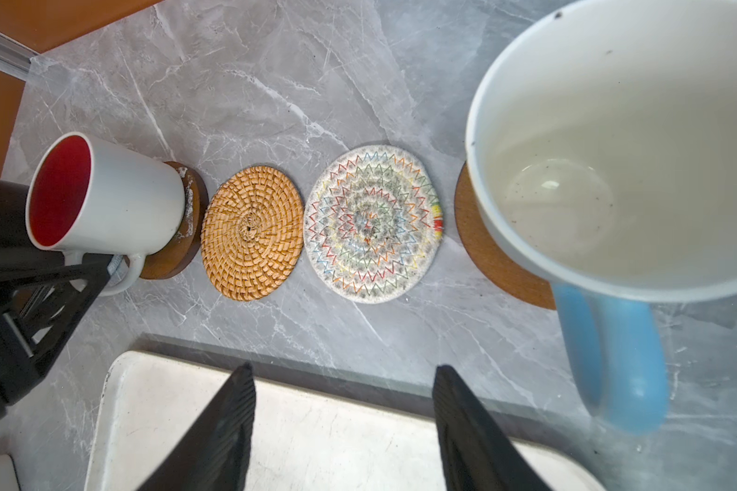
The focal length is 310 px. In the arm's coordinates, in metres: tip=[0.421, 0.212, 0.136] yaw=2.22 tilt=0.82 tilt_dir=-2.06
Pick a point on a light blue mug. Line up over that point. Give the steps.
Light blue mug: at (637, 130)
Spot straight below the gripper: (423, 332)
Gap right in the image ~ 0.103 m
Gap up in the image ~ 0.081 m
Image right, in the arm's axes = (cos(yaw), sin(yaw)) = (cos(2.22), sin(2.22)) = (-0.605, 0.797)
Image up, in the arm's axes = (-sin(yaw), cos(yaw)) = (-0.797, -0.605)
Move = gap right * image right + gap up * image up = 0.103 * (-0.605, 0.797) + 0.081 * (-0.797, -0.605) = (-0.127, 0.033) m
Goal = tip + move = (0.421, 0.212) + (-0.127, 0.033) = (0.294, 0.245) m
Length of the move = sqrt((-0.127)**2 + 0.033**2) = 0.131 m
Lined up already (within 0.02 m)? 0.131 >= 0.02, so no
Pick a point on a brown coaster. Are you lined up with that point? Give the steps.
Brown coaster: at (252, 231)
Spot straight below the gripper: (423, 332)
Gap right in the image ~ -0.137 m
Gap up in the image ~ 0.070 m
Image right, in the arm's axes = (cos(yaw), sin(yaw)) = (cos(2.22), sin(2.22)) = (-0.605, 0.797)
Image up, in the arm's axes = (-sin(yaw), cos(yaw)) = (-0.797, -0.605)
Move = gap right * image right + gap up * image up = -0.137 * (-0.605, 0.797) + 0.070 * (-0.797, -0.605) = (0.027, -0.152) m
Goal = tip + move = (0.421, 0.212) + (0.027, -0.152) = (0.448, 0.060) m
Length of the move = sqrt(0.027**2 + (-0.152)**2) = 0.154 m
Lined up (within 0.02 m)? 0.154 >= 0.02, so no
